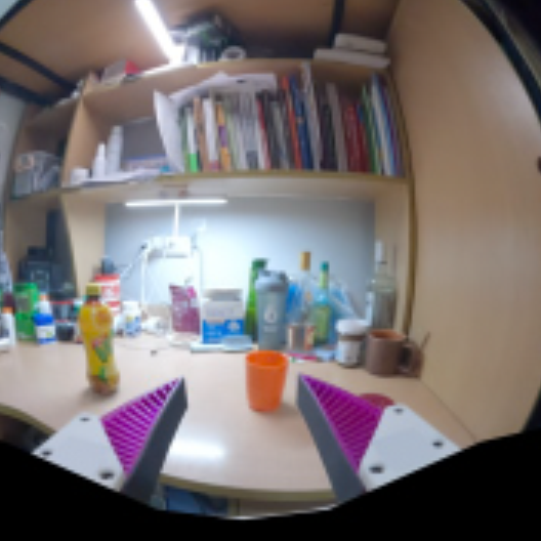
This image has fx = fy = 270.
estimated depth of the small orange plastic cup at 268,379:
0.418 m.
depth to the pale wooden desk at 238,441:
0.337 m.
measured depth of the spot at pixel 416,173:
0.573 m.
the spot at pixel 262,265 range from camera:
0.807 m.
the spot at pixel 176,99 depth:
0.622 m.
nearest to cam (the spot at pixel 93,136|the spot at pixel 213,109):
The spot at pixel 213,109.
Euclidean distance the small orange plastic cup at 268,379 to the pale wooden desk at 238,441:
0.116 m.
